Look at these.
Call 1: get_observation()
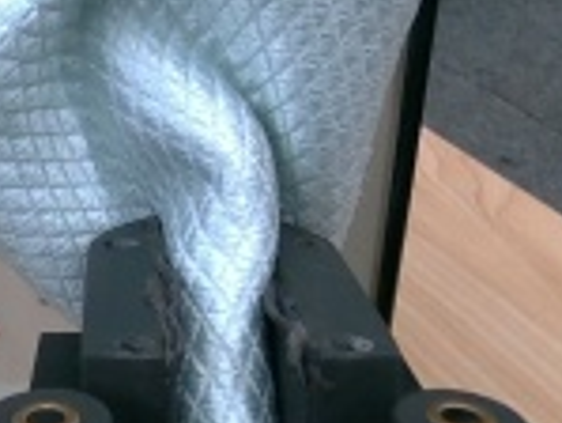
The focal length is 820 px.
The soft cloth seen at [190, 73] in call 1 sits 91 mm from the camera.
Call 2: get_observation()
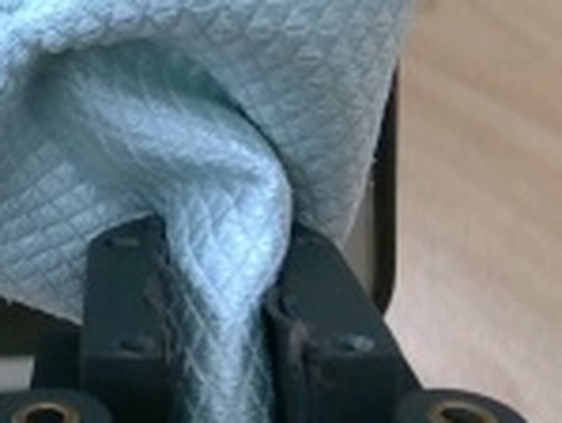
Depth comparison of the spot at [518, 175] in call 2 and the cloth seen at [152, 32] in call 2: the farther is the spot at [518, 175] in call 2.
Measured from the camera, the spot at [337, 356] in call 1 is 76 mm away.
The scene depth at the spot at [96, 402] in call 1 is 71 mm.
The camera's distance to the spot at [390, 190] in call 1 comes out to 112 mm.
